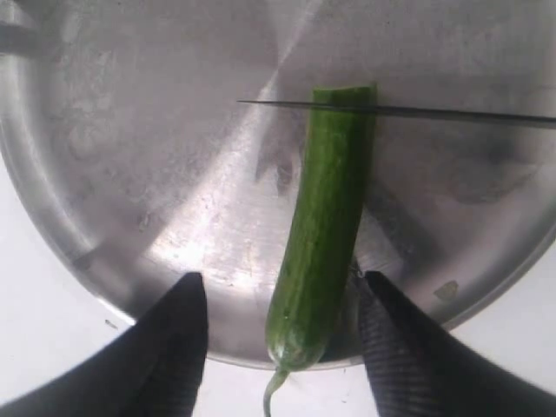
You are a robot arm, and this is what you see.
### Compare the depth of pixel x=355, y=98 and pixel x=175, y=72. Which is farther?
The more distant is pixel x=175, y=72.

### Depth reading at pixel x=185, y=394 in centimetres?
The depth is 9.9 cm.

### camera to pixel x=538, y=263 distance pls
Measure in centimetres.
Close to 17.8 cm.

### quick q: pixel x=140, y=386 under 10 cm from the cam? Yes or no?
Yes

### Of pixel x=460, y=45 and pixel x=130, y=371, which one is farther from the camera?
Pixel x=460, y=45 is further.

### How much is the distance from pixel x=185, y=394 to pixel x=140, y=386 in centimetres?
Close to 3.5 cm.

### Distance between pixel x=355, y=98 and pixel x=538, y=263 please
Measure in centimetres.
roughly 10.3 cm

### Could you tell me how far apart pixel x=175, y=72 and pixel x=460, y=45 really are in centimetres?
Straight line: 12.4 cm.

